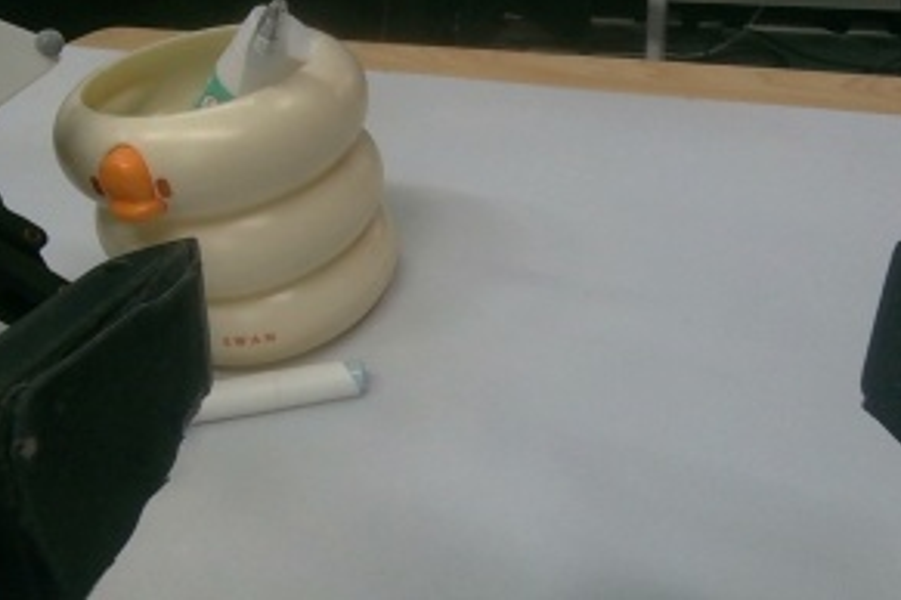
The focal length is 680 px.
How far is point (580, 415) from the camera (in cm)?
21.4
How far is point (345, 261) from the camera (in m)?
0.240
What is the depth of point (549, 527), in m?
0.185
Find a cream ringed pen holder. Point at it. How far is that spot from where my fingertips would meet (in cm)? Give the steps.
Where the fingertips would meet: at (520, 267), depth ≈ 11.2 cm
Cream ringed pen holder: at (252, 174), depth ≈ 20.0 cm
Ahead = object depth - fingertip depth = 20.0 - 11.2 = 8.8 cm
Right of the fingertips ≈ -7.2 cm
Down from the fingertips ≈ -2.2 cm
Distance = √(ahead² + right² + down²) = √(8.8² + (-7.2)² + (-2.2)²) = 11.6 cm
